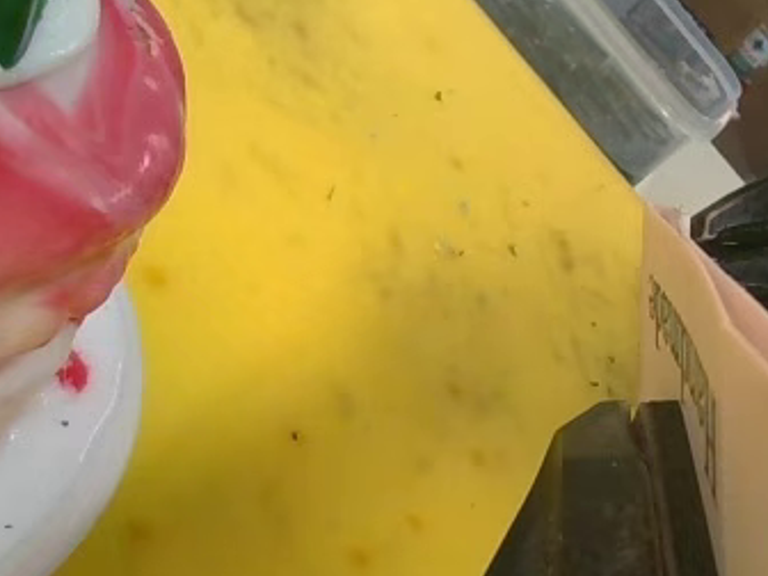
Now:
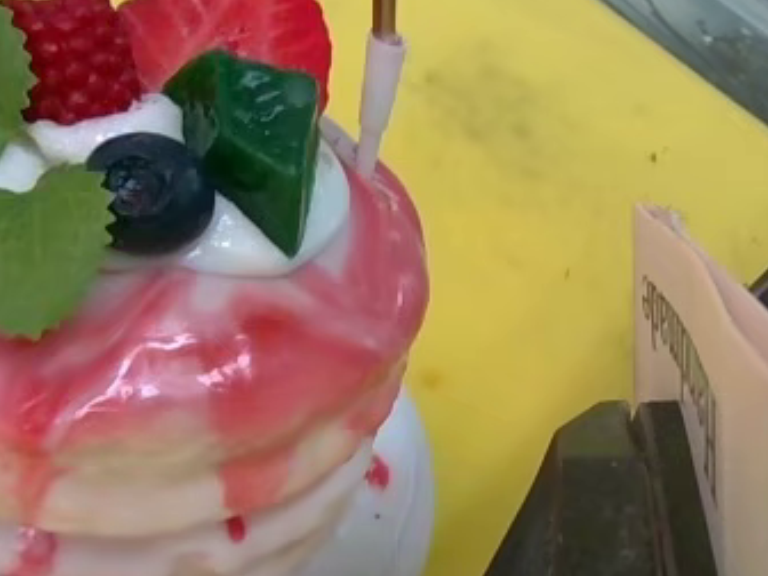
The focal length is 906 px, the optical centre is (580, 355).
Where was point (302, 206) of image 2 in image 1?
[33, 8]
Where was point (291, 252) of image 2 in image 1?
[6, 62]
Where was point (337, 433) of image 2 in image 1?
[31, 310]
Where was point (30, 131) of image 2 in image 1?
out of view
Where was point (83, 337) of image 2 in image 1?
out of view
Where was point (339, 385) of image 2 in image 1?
[46, 247]
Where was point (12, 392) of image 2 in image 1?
out of view
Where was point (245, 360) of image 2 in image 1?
out of view
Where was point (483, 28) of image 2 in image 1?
out of view
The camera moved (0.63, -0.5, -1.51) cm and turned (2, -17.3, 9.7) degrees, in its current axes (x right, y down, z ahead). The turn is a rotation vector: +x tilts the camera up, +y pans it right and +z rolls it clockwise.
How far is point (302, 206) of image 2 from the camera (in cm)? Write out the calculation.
Same point in image 1: (33, 8)
Lens distortion: too large to triangulate
Estimated depth ≈ 11.9 cm
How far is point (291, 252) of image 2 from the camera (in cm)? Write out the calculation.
Same point in image 1: (6, 62)
Lens distortion: too large to triangulate
Estimated depth ≈ 12.2 cm
